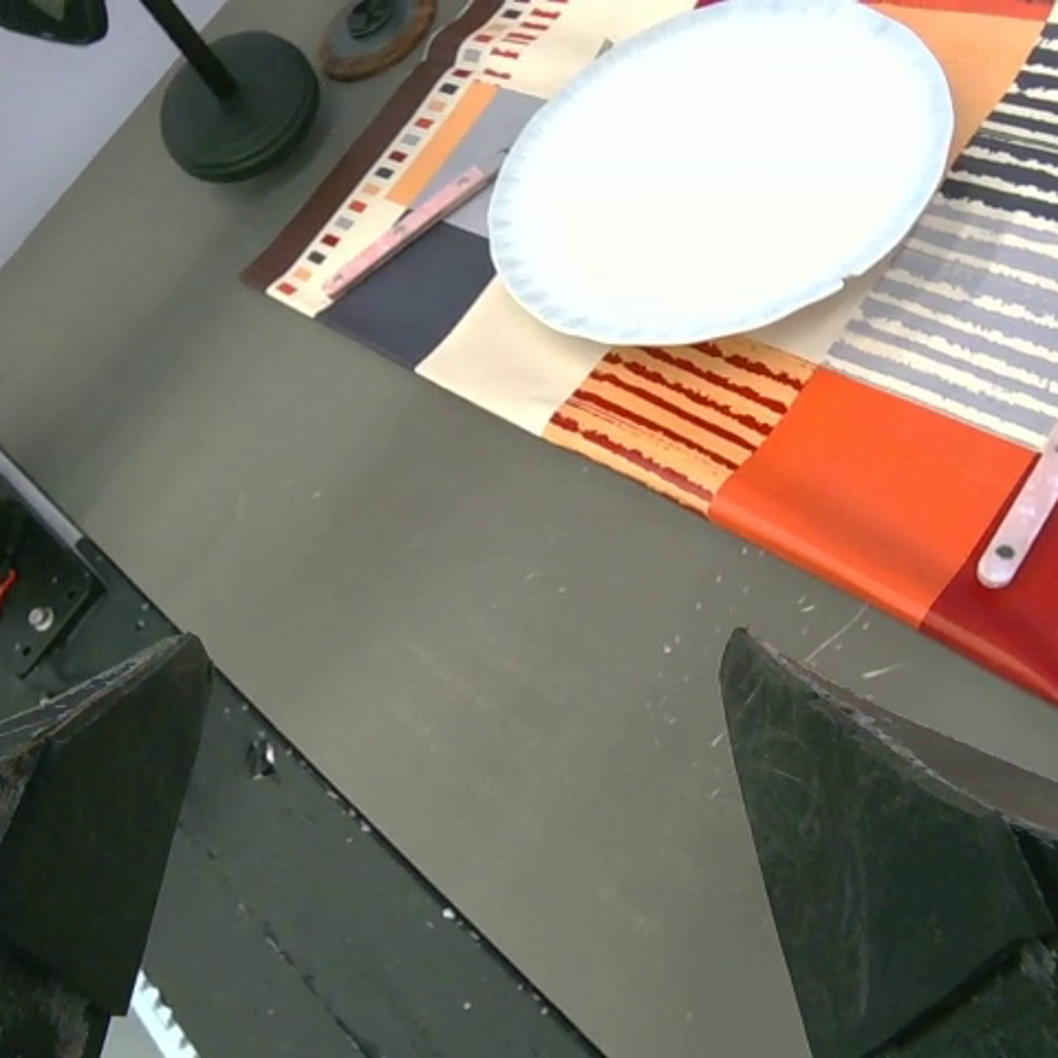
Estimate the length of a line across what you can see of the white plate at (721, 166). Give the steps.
True size ≈ 20.8 cm
Edge pixels: (499, 274), (941, 69)
Apparent size = sqrt((941 - 499)^2 + (274 - 69)^2) = 487 px
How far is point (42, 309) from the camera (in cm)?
64.9
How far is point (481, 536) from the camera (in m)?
0.410
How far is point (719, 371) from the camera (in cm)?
39.1
